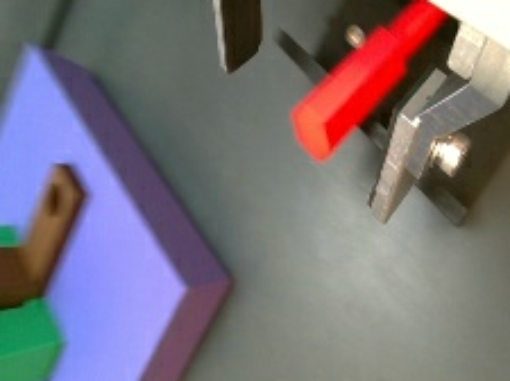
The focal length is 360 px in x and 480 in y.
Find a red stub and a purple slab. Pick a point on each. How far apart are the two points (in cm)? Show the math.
Red stub: pixel (372, 71), depth ≈ 15.9 cm
Purple slab: pixel (137, 286), depth ≈ 22.7 cm
Gap in the image plane ≈ 16.0 cm
Depth gap = 22.7 − 15.9 = 6.8 cm
Distance = √(gap in the image plane² + depth gap²) = √(16.0² + 6.8²) = 17.4 cm
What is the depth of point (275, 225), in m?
0.247
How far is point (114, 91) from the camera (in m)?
0.331
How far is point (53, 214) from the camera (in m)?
0.260
